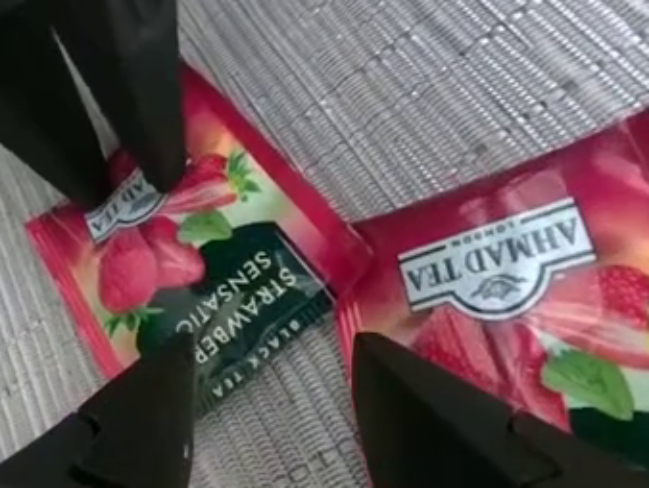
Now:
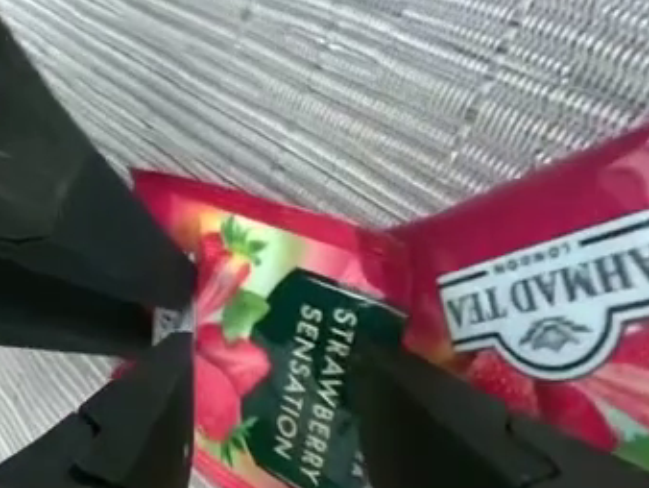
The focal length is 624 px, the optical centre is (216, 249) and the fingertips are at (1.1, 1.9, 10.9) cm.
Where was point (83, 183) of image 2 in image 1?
[161, 41]
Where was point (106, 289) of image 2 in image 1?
[114, 134]
